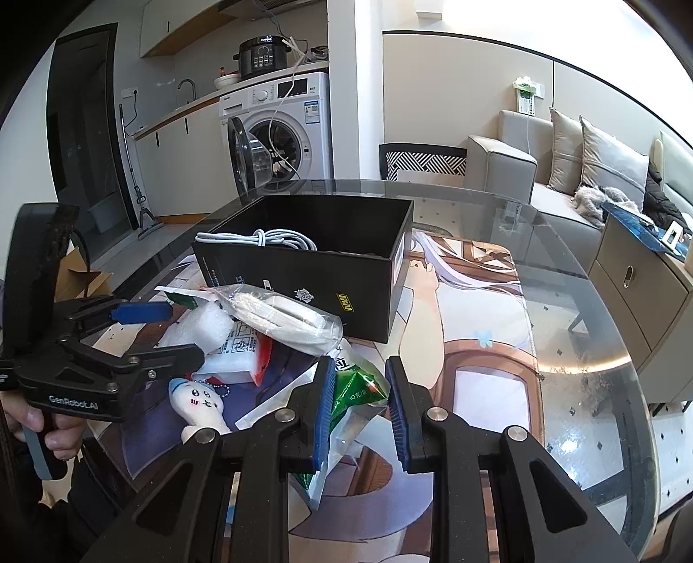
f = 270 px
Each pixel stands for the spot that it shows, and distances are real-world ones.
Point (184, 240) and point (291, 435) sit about 467 millimeters from each other.
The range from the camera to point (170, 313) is 196 millimeters.
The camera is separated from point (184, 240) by 399 millimeters.
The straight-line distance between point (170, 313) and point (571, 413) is 342 millimeters.
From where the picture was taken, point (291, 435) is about 71 millimeters away.
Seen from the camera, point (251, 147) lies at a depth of 877 millimeters.
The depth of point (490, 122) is 1151 millimeters.
